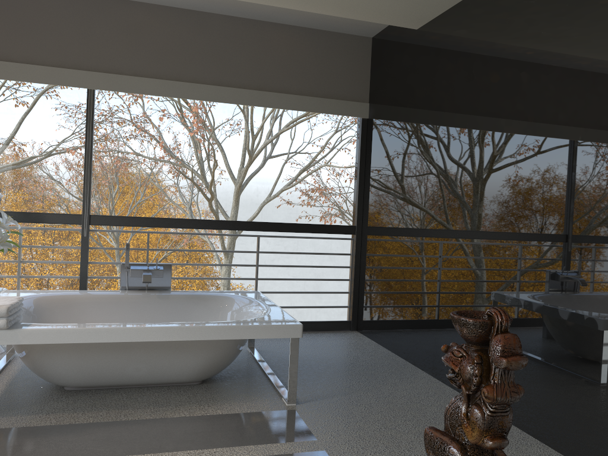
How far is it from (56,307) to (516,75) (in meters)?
3.51

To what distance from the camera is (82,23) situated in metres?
4.57

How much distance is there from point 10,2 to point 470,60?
3.75 meters

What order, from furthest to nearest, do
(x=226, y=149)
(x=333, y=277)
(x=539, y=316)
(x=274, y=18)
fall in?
1. (x=333, y=277)
2. (x=226, y=149)
3. (x=274, y=18)
4. (x=539, y=316)

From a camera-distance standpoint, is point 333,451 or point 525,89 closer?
point 333,451

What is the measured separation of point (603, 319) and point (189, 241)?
1275 inches

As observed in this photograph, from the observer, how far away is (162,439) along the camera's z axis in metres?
2.70

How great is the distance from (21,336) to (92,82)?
258 cm

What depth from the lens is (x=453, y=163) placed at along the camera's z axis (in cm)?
383

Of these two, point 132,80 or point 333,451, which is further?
point 132,80

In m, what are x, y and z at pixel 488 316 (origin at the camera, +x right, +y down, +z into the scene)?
(0.28, 0.14, 0.79)

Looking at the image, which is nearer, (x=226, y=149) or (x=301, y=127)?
(x=226, y=149)

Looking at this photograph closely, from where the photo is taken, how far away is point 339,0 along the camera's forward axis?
391 centimetres

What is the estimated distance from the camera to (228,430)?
2.84 m

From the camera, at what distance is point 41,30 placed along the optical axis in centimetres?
448

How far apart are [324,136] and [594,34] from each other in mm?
5069

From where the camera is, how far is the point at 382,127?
5.03 metres

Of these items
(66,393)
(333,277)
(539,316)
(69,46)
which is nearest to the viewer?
(539,316)

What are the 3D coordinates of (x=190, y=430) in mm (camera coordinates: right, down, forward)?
(-608, 1114, 2828)

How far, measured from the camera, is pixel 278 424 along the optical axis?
2.96 metres

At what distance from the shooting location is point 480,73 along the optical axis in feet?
11.7

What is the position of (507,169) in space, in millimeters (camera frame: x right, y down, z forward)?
(1258, -329, 3256)

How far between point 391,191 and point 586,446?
265 centimetres
